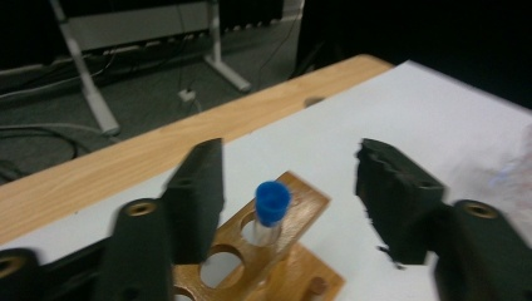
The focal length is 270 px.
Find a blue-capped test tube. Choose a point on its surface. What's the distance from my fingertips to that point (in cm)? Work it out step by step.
Where the fingertips would meet: at (289, 168), depth ≈ 11.4 cm
Blue-capped test tube: at (272, 193), depth ≈ 12.3 cm
Ahead = object depth − fingertip depth = 12.3 − 11.4 = 0.9 cm
Right of the fingertips ≈ -0.6 cm
Down from the fingertips ≈ 1.2 cm
Distance = √(ahead² + right² + down²) = √(0.9² + (-0.6)² + 1.2²) = 1.6 cm
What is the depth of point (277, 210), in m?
0.119
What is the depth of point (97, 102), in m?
1.358
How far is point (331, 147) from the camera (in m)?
0.337
